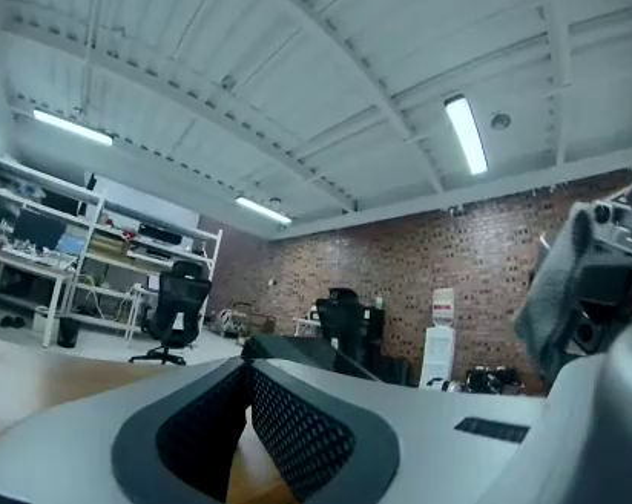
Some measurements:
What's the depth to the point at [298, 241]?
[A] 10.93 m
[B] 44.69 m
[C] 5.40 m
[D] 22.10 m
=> [C] 5.40 m
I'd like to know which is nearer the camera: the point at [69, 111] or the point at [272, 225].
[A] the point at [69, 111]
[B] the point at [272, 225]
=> [A] the point at [69, 111]
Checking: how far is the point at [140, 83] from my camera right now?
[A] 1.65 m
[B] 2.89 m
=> [A] 1.65 m
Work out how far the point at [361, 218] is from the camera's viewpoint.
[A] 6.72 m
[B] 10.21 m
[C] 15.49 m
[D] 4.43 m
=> [D] 4.43 m
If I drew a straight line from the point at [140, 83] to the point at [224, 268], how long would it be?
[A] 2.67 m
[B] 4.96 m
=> [B] 4.96 m
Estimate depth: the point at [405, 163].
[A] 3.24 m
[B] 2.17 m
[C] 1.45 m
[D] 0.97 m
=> [A] 3.24 m
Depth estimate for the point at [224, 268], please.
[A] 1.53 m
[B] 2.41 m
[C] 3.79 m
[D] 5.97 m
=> [D] 5.97 m
